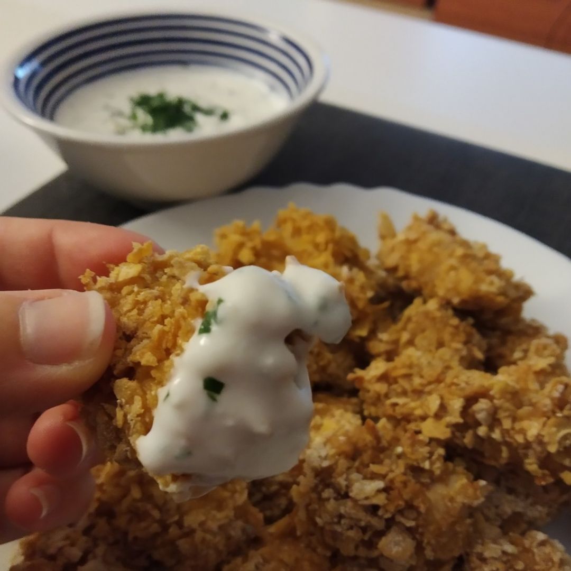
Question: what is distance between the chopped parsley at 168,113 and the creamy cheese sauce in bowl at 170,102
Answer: 0.008 metres

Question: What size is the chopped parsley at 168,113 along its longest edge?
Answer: 0.039 metres

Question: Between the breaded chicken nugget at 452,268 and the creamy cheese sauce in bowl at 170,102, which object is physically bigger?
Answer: the creamy cheese sauce in bowl

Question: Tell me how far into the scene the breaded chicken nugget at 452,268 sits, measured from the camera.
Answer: 0.322 metres

